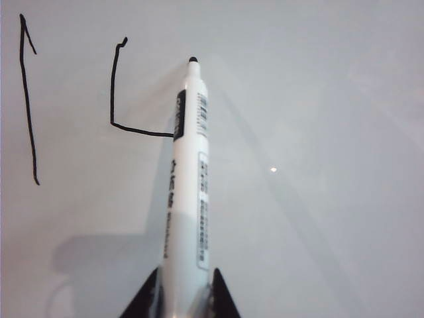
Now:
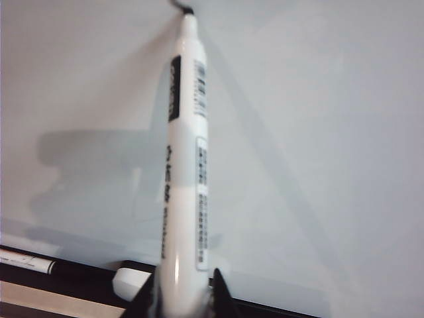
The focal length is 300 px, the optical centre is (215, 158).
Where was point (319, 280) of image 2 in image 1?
out of view
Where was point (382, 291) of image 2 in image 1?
out of view
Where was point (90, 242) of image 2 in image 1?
out of view
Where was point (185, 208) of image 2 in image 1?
moved
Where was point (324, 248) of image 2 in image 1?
out of view
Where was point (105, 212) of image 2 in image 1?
out of view
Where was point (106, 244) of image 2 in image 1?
out of view
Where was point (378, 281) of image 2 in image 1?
out of view
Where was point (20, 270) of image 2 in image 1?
out of view
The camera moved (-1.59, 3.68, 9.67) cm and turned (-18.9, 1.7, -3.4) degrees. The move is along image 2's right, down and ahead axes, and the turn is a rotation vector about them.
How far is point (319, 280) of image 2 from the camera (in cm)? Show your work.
In image 1: out of view, so can't triangulate
Estimated depth ~ 31.3 cm
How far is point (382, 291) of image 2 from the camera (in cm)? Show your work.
In image 1: out of view, so can't triangulate
Estimated depth ~ 31.1 cm
